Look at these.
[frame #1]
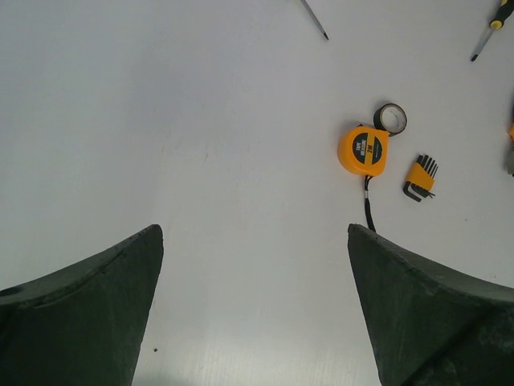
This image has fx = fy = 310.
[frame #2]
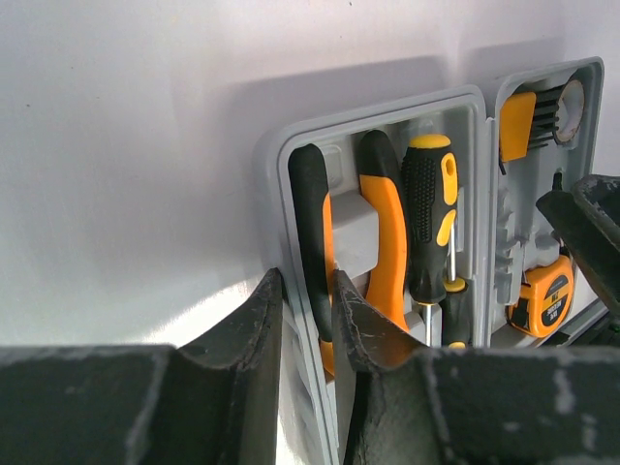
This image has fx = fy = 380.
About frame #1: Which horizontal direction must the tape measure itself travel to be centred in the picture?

Left.

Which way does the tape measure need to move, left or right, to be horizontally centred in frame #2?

Left.

